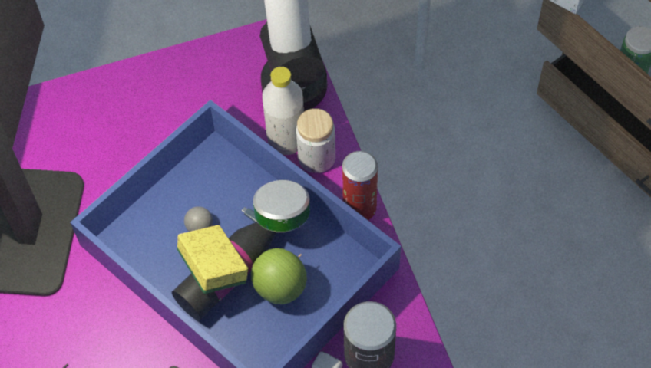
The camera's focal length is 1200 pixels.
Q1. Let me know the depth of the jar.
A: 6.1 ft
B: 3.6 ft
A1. A

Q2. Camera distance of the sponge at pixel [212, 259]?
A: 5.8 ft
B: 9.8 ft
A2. A

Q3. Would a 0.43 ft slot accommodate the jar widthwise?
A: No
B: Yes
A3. B

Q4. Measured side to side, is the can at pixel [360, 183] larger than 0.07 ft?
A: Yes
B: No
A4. A

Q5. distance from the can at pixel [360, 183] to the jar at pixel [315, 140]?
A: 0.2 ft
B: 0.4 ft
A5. B

